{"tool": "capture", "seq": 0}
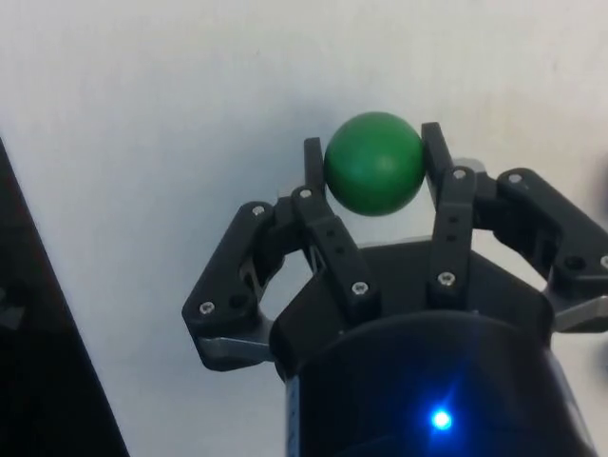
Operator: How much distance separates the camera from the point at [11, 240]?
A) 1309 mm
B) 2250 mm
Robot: A
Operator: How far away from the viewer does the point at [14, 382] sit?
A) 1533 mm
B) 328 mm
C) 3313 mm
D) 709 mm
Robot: A
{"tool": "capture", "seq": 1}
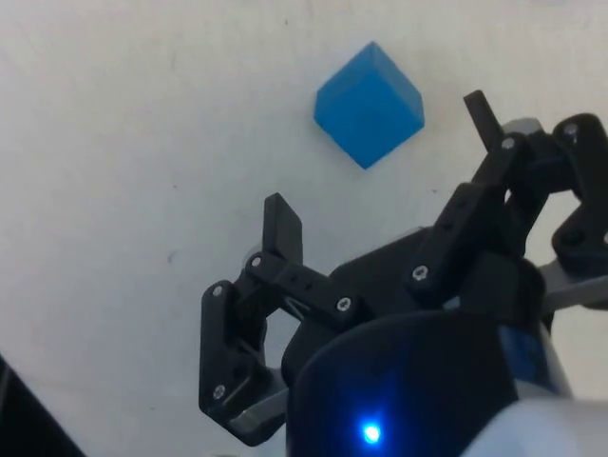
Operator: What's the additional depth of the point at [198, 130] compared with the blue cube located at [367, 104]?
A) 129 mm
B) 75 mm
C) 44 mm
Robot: B
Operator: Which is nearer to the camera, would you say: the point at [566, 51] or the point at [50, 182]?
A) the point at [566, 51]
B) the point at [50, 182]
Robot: A
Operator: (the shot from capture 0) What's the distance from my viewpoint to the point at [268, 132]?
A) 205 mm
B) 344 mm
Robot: B
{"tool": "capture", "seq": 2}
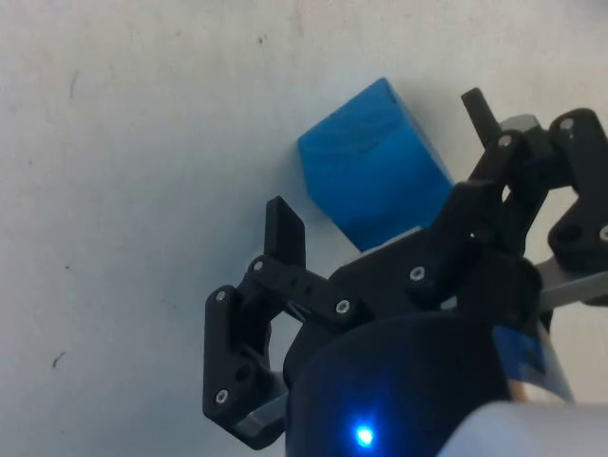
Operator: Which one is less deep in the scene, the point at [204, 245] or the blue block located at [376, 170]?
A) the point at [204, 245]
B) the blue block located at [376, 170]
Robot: B
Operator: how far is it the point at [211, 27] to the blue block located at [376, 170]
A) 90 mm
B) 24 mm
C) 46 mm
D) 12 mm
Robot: A
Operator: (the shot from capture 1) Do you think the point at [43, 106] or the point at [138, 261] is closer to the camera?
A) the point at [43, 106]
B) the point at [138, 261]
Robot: A
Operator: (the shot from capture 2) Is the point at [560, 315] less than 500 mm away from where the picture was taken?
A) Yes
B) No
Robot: A
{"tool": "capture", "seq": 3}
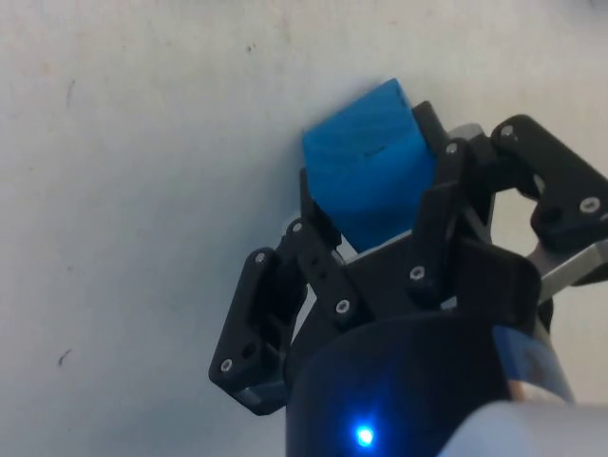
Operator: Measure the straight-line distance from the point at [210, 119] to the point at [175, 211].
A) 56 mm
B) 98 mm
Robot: A
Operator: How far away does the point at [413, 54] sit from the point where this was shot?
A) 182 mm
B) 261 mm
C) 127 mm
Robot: B
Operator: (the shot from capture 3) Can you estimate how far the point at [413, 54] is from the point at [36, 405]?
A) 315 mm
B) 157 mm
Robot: A
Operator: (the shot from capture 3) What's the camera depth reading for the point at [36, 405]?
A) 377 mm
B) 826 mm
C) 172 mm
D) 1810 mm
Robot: A
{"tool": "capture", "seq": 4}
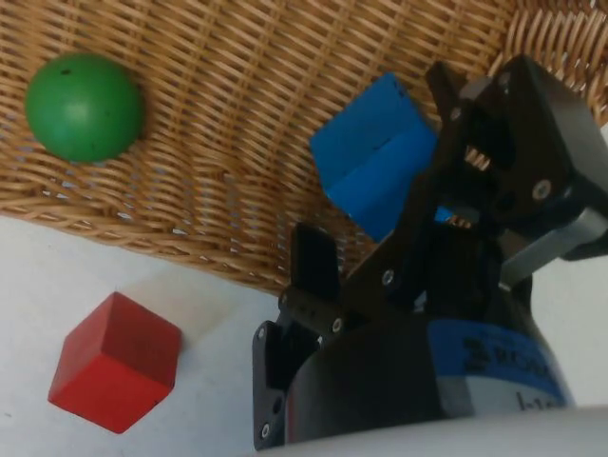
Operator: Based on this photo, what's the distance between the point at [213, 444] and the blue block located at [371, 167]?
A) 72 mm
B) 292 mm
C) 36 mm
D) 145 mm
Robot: B
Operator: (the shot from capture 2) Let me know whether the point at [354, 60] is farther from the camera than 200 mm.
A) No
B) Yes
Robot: B
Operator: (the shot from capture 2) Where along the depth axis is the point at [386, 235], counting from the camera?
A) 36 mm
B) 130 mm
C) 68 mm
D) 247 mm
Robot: D
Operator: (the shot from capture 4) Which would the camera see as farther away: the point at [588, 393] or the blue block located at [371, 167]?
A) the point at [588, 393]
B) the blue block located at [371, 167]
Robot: A
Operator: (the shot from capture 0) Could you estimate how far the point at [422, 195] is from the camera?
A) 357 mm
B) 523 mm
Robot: A
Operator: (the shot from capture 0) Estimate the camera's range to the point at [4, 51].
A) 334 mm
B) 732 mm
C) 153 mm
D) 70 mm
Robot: A
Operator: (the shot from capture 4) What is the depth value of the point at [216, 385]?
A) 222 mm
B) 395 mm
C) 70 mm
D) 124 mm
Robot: B
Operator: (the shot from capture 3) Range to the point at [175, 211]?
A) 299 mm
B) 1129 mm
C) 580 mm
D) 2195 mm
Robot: A
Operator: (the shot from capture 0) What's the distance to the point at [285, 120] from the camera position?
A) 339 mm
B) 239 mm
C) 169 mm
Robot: A
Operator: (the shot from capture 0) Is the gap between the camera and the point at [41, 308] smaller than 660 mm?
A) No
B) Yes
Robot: A
